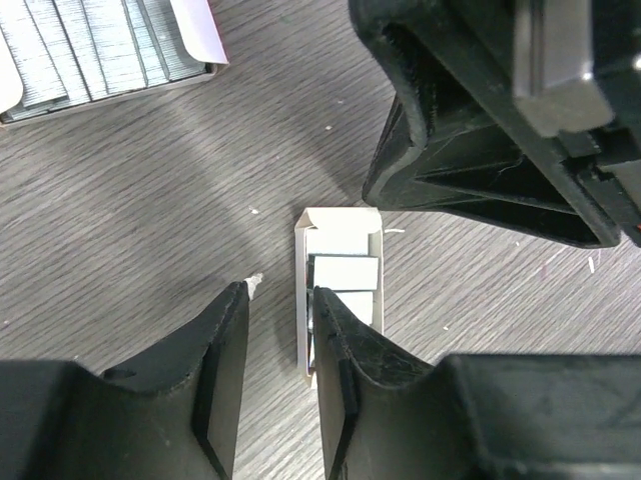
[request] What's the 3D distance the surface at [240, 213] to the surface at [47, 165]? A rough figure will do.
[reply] 6 cm
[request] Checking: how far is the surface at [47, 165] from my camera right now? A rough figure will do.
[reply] 13 cm
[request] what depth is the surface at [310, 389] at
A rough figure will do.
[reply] 17 cm
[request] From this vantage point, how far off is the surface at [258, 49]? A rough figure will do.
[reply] 16 cm
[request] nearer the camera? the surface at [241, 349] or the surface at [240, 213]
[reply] the surface at [241, 349]
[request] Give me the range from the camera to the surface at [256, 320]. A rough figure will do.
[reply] 16 cm
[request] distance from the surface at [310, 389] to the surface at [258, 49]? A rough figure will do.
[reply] 13 cm
